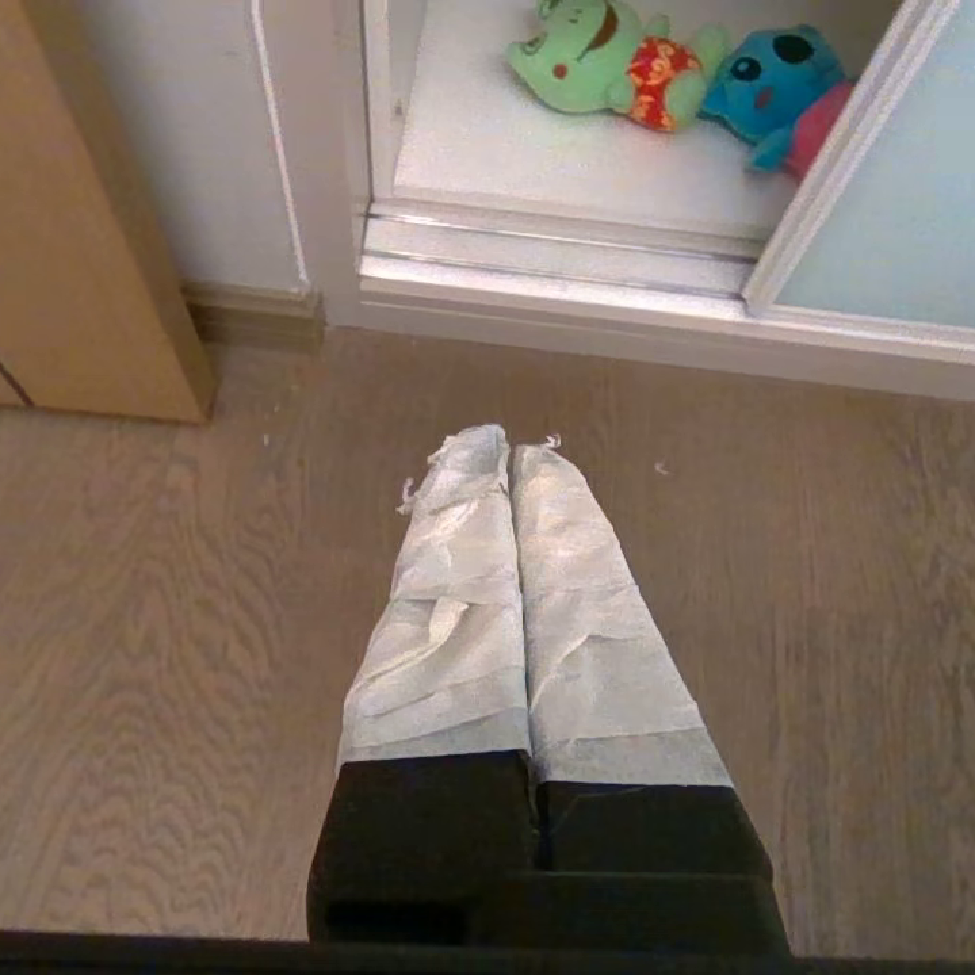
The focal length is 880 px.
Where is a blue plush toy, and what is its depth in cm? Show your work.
Position in the image: (768, 83)
Edge pixels: (726, 59), (805, 112)
Size in the image = √((805 − 726)² + (112 − 59)²) = 95 px
True size ≈ 9.2 cm
Depth = focal length × true size ÷ size in the image = 880 × 9.2 ÷ 95 = 85.2 cm
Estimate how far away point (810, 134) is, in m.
0.797
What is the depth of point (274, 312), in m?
0.823
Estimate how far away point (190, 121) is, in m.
0.630
